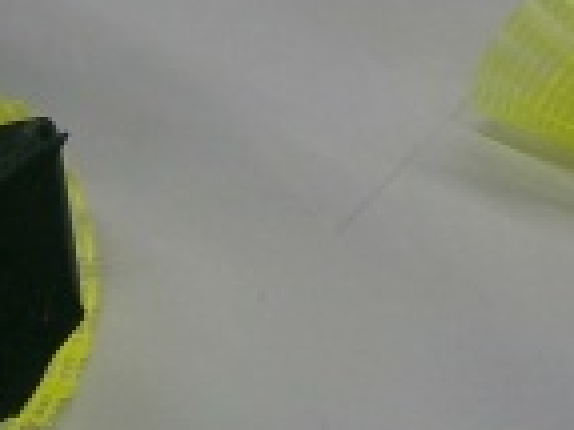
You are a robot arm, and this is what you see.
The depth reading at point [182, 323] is 8.1 inches.
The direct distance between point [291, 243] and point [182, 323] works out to 1.4 inches.
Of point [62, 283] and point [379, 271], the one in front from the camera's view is point [62, 283].
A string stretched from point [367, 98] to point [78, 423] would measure 5.1 inches.
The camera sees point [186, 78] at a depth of 10.9 inches.
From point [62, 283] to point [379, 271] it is 5.4 inches.
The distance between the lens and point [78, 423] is 7.4 inches.
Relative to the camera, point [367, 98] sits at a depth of 10.6 inches.
